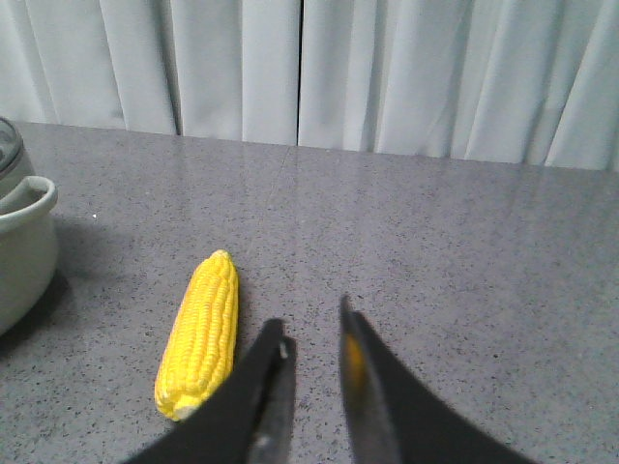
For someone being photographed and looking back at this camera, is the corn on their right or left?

right

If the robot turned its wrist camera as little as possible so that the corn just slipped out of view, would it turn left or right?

right

